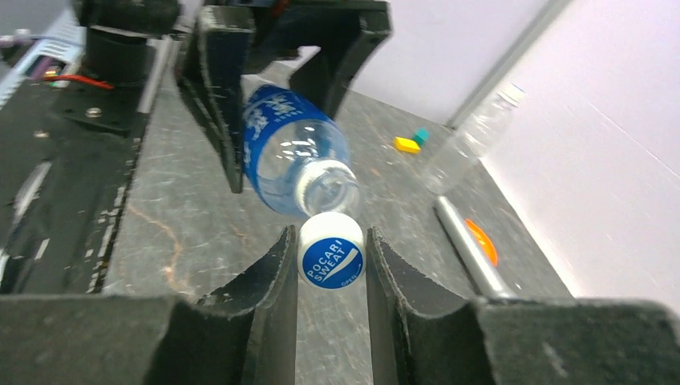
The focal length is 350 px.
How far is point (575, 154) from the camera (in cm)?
68.6
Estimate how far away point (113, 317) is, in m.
0.033
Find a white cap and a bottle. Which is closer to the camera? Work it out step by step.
White cap: pixel (331, 250), depth ~ 13.1 cm
Bottle: pixel (473, 139), depth ~ 55.1 cm
Comparison: 13.1 < 55.1
Answer: white cap
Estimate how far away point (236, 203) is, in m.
0.385
